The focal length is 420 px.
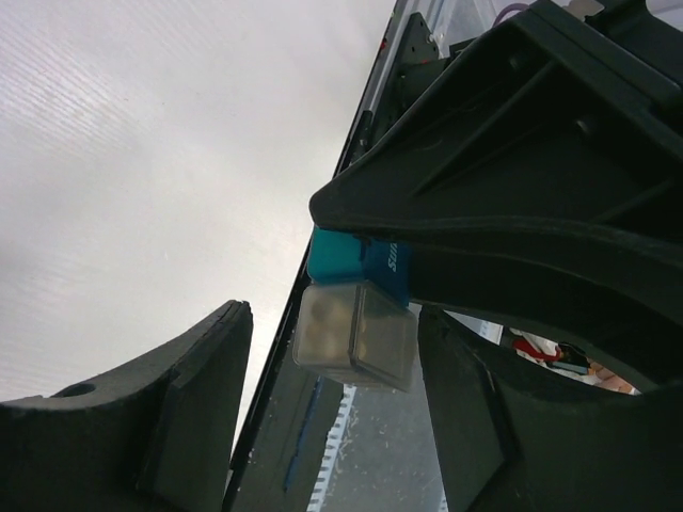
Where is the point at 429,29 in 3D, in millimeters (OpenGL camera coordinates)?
(112, 294, -534)

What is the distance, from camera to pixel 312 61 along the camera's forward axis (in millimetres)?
380

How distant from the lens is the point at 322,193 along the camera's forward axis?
5.35 inches

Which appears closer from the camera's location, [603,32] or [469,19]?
[603,32]

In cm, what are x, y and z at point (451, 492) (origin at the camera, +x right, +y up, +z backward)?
(2.7, -5.8, -10.3)

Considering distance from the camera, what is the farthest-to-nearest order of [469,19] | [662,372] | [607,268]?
[469,19] > [662,372] > [607,268]

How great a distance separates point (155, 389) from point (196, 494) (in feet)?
0.114

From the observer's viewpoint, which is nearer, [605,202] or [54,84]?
[605,202]

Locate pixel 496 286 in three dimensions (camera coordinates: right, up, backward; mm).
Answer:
(54, -10, -146)

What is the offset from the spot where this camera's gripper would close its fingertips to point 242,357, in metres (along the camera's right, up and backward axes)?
(-0.029, -0.014, 0.015)

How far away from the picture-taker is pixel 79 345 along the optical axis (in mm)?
247

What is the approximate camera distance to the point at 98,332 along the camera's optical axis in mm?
255

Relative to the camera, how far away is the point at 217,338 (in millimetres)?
105

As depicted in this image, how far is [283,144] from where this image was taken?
36.2 centimetres

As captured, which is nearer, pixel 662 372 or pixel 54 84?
pixel 662 372

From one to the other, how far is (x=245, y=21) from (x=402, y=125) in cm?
25.9

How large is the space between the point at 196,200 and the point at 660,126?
27.7 centimetres

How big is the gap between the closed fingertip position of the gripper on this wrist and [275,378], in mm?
251

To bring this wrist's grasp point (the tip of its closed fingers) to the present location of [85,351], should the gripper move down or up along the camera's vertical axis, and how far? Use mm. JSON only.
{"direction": "down", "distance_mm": 38}

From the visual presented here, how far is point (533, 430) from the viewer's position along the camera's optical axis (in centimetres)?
6.1

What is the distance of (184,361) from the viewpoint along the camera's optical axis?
8.9cm

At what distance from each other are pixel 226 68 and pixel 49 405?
0.314 m

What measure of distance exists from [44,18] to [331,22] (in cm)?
24.8

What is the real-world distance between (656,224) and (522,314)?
2.32 inches

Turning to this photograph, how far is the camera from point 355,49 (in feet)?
1.401

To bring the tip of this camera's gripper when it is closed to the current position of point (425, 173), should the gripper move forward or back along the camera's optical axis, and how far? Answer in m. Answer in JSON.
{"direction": "back", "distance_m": 0.030}

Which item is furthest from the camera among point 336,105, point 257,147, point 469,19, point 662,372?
point 469,19
